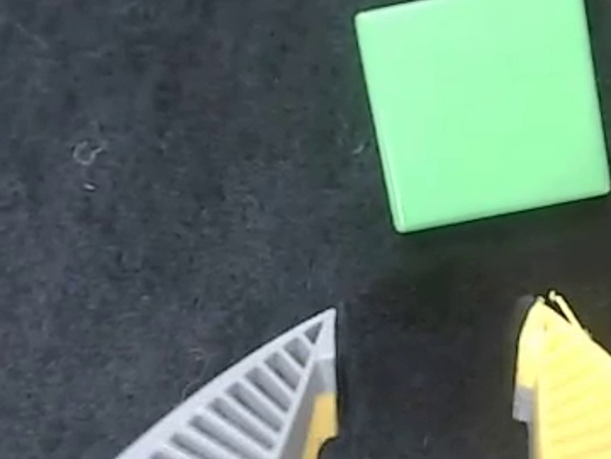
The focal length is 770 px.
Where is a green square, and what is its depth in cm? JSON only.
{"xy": [482, 101], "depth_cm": 12.0}
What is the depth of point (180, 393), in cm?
13.9
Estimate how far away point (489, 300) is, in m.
0.136
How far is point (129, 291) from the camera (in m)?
0.136
